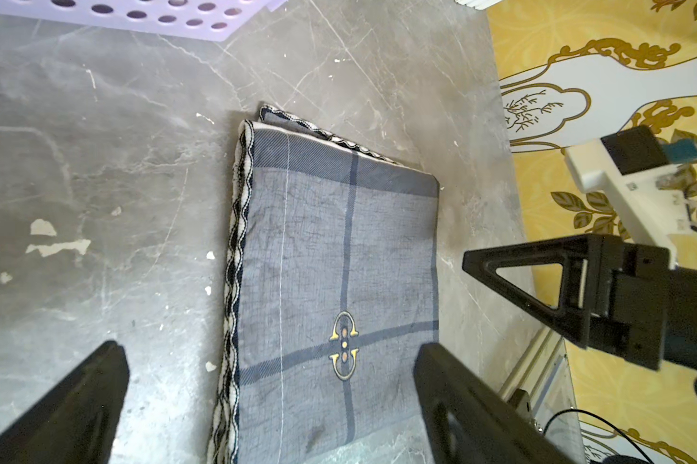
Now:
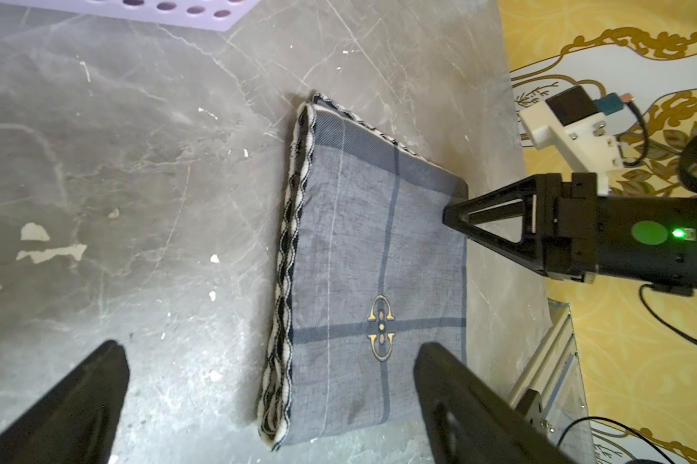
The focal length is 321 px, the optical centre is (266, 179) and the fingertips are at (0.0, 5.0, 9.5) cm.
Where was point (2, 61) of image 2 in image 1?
[15, 69]
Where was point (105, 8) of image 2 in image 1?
[110, 21]
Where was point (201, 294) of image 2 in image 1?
[197, 289]
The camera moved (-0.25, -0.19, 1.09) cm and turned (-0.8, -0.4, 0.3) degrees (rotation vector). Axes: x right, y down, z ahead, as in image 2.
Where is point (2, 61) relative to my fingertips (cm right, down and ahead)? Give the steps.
Match in image 1: (15, 69)
Lens distortion: small
With the camera's turn undone = (15, 69) rotated by (0.8, 0.4, -0.3) degrees = (17, 66)
Disparity in x = 17 - 2 = 15 px
Pixels from centre = 17 - 266 = -249 px
Depth = (focal length × move right - pixels from centre × move ahead) / disparity = (321 × (-0.25) - (-249) × 1.09) / 15 = (-80.25 - (-271.41)) / 15 = 191.16 / 15 = 12.7 cm
Right of the camera ≈ -10.5 cm
Down from the camera ≈ -4.3 cm
Offset = (right, down, depth) - fingertips = (-10.5, -4.3, 12.7) - (0.0, 5.0, 9.5) = (-10.5, -9.3, 3.2) cm
If I closed now, would that point be between the fingertips? no
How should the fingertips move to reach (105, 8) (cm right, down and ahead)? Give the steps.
Match in image 1: (110, 21)
Lens distortion: small
With the camera's turn undone = (110, 21) rotated by (0.8, 0.4, -0.3) degrees = (111, 17)
Disparity in y = 17 - 8 = 9 px, too small to triangulate
Depth ≈ 14.3 cm
Right of the camera ≈ -7.2 cm
Down from the camera ≈ -7.1 cm
Offset = (right, down, depth) - fingertips = (-7.2, -7.1, 14.3) - (0.0, 5.0, 9.5) = (-7.2, -12.1, 4.8) cm
If I closed now, would that point be between the fingertips? no
